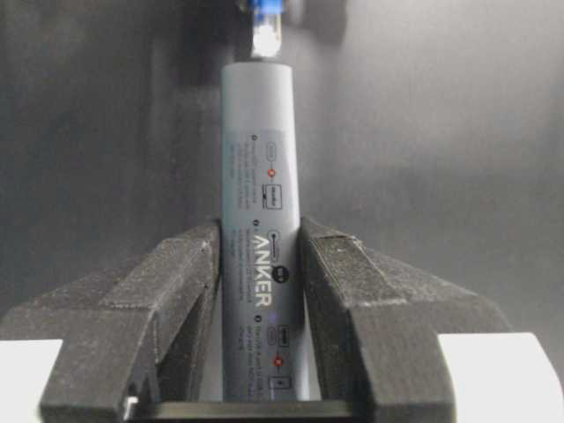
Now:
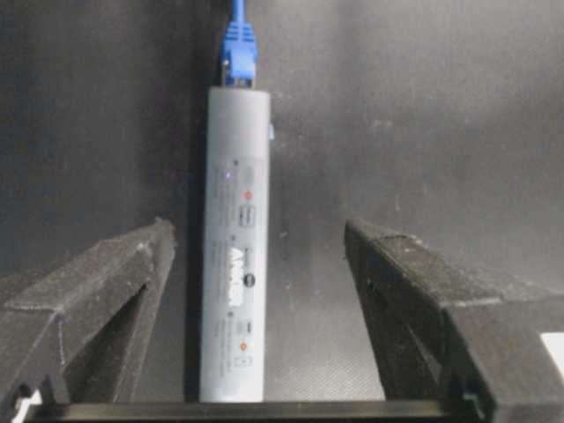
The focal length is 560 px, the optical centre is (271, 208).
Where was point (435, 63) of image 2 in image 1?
[397, 94]
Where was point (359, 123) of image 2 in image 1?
[332, 134]
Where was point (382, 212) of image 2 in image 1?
[346, 209]
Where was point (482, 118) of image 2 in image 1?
[431, 141]
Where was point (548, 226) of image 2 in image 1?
[479, 234]
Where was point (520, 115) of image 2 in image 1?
[461, 142]
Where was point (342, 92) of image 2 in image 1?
[321, 107]
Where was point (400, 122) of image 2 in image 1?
[366, 137]
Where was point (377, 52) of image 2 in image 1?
[351, 79]
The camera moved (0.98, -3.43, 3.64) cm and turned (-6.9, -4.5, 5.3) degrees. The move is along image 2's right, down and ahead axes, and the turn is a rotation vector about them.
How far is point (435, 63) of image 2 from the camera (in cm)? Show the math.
Match in image 1: (397, 94)
Lens distortion: small
With the camera's turn undone = (397, 94) rotated by (6.9, 4.5, -5.3) degrees = (434, 4)
Shift in y = 4 - 63 = -59 px
Pixels from centre = 4 - 208 = -204 px
Depth = (focal length * move down - pixels from centre * move ahead) / shift = (560 * (-3.43) - (-204) * 3.64) / (-59) = (-1920.8 - (-742.56)) / (-59) = -1178.24 / (-59) = 20.0 cm
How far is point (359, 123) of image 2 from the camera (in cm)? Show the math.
Match in image 1: (332, 134)
Lens distortion: small
With the camera's turn undone = (332, 134) rotated by (6.9, 4.5, -5.3) degrees = (368, 55)
Shift in y = 55 - 123 = -68 px
Pixels from centre = 55 - 208 = -153 px
Depth = (focal length * move down - pixels from centre * move ahead) / shift = (560 * (-3.43) - (-153) * 3.64) / (-68) = (-1920.8 - (-556.92)) / (-68) = -1363.88 / (-68) = 20.1 cm
